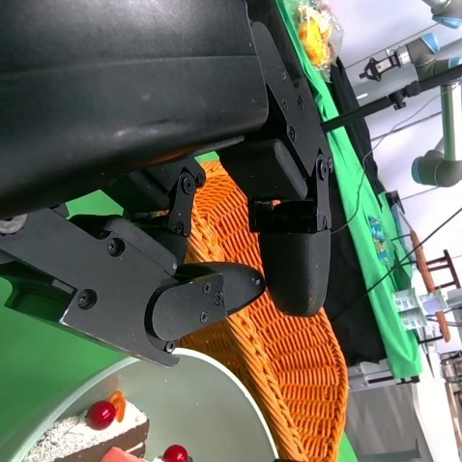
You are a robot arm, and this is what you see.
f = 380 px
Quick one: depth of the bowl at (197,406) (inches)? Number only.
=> 10.2
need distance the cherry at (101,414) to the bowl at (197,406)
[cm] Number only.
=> 6.2
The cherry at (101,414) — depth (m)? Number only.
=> 0.229
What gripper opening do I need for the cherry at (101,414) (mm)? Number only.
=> 16
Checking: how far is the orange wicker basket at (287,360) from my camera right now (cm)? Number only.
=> 46.5
